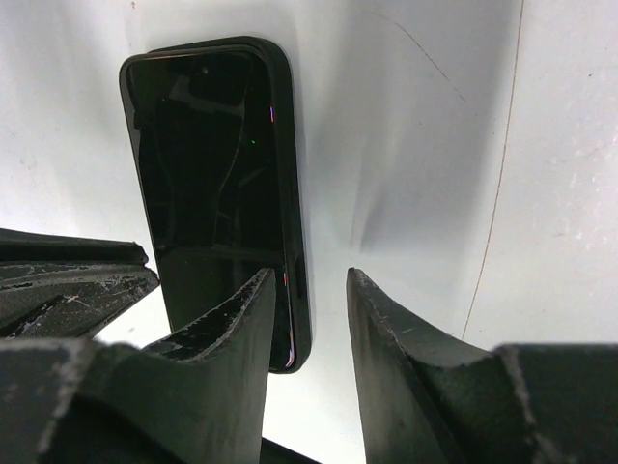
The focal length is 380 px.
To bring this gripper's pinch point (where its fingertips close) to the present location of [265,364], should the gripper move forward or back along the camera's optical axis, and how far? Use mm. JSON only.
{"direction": "back", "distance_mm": 27}

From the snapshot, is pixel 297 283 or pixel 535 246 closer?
pixel 535 246

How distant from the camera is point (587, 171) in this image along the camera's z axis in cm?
11.7

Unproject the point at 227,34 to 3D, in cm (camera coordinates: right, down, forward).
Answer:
(-3.4, -8.0, 15.7)

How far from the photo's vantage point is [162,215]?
0.189m

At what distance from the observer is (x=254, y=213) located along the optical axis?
167 millimetres

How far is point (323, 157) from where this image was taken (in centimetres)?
15.5

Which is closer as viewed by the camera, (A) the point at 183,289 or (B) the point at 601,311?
(B) the point at 601,311

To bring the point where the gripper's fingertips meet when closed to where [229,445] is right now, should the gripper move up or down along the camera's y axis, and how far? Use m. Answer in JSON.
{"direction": "down", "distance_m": 0.027}

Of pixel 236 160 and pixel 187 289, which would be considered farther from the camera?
pixel 187 289

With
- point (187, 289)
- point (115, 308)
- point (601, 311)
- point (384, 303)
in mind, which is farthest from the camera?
point (187, 289)

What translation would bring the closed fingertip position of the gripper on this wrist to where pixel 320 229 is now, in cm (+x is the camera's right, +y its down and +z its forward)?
(0.6, -1.6, 1.7)

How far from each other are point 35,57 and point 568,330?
293 millimetres

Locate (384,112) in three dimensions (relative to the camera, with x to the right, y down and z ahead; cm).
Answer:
(2.8, -4.3, 13.9)

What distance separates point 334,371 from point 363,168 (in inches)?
4.14

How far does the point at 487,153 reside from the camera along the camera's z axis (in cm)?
12.8

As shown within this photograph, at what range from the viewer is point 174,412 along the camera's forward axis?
5.3 centimetres

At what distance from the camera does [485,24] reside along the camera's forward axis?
0.117 meters

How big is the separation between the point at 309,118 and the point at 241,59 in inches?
1.34

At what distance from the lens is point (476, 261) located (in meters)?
0.141

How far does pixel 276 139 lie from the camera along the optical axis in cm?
15.1

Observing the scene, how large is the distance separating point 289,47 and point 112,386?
14.0 cm

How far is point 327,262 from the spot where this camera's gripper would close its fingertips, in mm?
23

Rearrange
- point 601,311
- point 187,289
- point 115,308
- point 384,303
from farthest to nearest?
1. point 187,289
2. point 115,308
3. point 601,311
4. point 384,303

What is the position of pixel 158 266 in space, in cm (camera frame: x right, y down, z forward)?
(-8.0, 2.0, 20.1)

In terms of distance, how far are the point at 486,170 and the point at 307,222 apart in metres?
0.075

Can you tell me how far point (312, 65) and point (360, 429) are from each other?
7.02 inches
